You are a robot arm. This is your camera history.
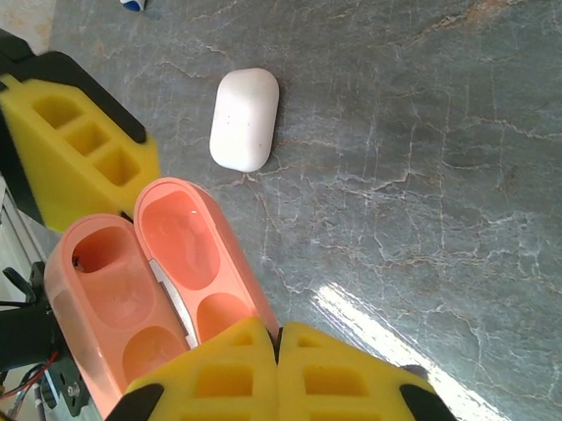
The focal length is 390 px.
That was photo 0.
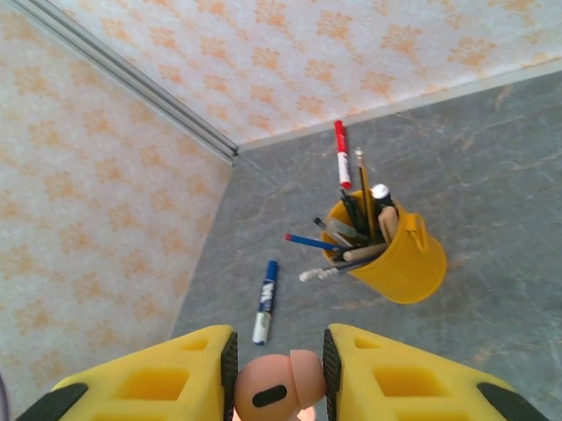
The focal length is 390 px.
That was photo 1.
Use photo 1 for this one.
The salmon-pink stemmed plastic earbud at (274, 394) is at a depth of 8.5 cm.
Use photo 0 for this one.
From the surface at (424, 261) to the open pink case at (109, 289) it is 12.6 cm.
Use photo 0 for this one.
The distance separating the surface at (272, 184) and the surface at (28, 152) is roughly 13.6 cm.
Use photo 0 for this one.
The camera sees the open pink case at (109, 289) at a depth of 9.5 cm.
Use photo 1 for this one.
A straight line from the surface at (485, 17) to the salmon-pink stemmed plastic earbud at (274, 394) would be 53.0 cm long.
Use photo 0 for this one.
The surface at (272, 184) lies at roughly 22.6 cm from the camera.
